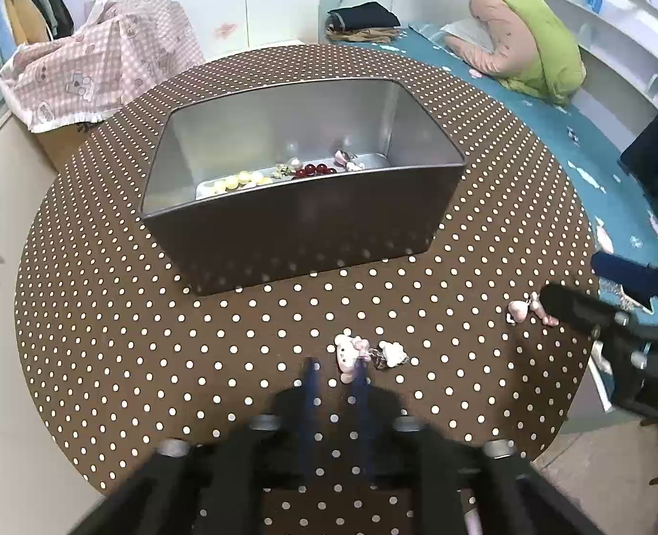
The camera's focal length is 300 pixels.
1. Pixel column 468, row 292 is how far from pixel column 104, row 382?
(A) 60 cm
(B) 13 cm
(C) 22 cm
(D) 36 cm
(C) 22 cm
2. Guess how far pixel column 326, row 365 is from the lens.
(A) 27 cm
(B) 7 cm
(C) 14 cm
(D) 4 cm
(C) 14 cm
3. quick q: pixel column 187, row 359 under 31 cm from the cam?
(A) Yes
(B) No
(A) Yes
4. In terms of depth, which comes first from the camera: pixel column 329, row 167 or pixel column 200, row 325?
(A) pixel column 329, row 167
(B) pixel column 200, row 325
(B) pixel column 200, row 325
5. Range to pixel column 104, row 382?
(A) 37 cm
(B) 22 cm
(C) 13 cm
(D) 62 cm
(C) 13 cm
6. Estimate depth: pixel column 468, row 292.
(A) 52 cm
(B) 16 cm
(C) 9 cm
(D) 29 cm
(B) 16 cm
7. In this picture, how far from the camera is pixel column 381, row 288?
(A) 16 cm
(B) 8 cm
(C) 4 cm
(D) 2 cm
(A) 16 cm
